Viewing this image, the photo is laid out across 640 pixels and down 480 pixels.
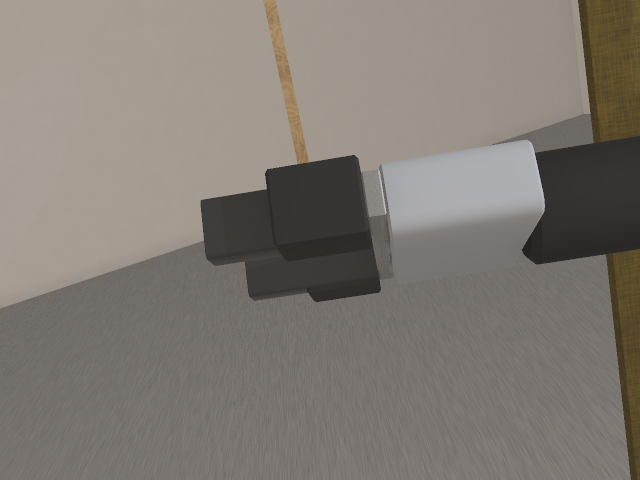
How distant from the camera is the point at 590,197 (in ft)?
0.887

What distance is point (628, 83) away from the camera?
0.775 meters

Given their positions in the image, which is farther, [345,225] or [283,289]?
[283,289]

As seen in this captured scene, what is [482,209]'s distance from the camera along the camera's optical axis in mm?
248

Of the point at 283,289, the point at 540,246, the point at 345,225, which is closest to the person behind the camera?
the point at 345,225

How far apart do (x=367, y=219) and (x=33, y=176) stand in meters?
2.923

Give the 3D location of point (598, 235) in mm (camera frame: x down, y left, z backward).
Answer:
(-2, -96, -275)

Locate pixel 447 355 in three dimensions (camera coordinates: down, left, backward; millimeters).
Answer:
(262, -289, -1802)

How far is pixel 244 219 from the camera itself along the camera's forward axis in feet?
0.848

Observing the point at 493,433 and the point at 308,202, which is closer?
the point at 308,202

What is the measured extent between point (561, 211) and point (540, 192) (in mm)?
29

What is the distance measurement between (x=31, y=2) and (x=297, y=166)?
9.646 ft

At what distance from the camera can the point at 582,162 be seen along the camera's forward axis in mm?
275

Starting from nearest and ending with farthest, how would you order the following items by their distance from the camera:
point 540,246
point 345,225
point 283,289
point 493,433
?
point 345,225, point 540,246, point 283,289, point 493,433

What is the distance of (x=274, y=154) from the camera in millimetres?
3455

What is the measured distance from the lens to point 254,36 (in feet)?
10.946

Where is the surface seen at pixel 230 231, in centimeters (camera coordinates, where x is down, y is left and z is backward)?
(-0.3, 2.9, -25.8)

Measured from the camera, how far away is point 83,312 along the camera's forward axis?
2689mm

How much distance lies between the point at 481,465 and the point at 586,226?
1.170 meters

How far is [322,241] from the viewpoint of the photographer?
0.810ft

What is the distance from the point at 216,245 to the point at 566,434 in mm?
1279

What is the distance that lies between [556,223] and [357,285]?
0.086 m

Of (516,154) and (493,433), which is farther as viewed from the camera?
(493,433)
